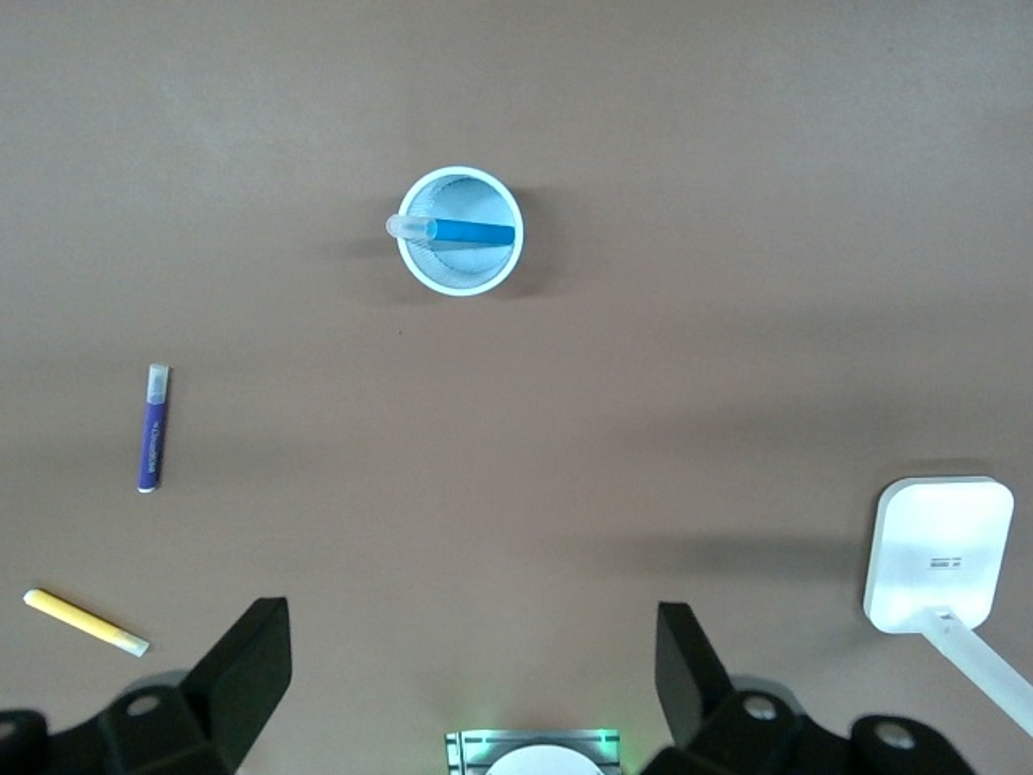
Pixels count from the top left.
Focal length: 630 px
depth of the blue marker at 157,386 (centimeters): 58
